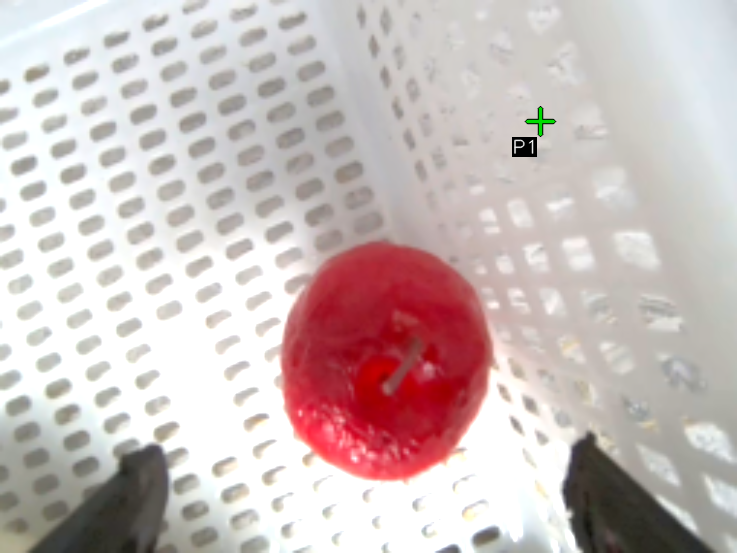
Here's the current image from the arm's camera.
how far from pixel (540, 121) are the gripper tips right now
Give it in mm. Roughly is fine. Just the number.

78

